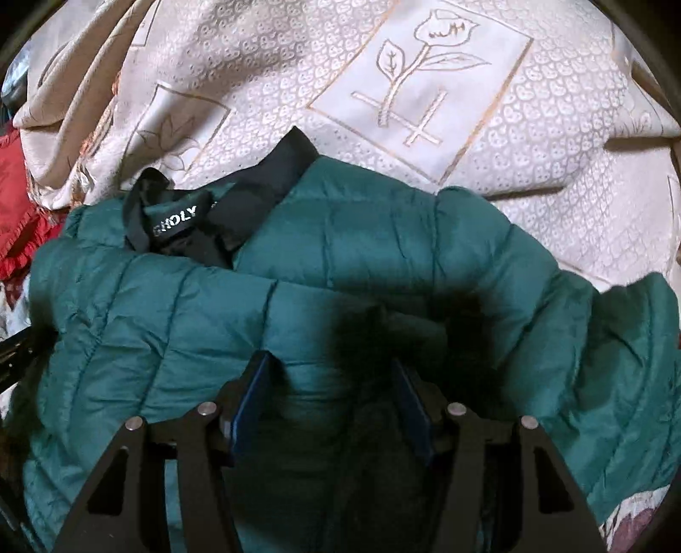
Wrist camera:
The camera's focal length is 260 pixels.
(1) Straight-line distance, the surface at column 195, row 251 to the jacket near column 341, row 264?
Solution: 8.5 centimeters
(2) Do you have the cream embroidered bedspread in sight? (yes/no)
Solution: yes
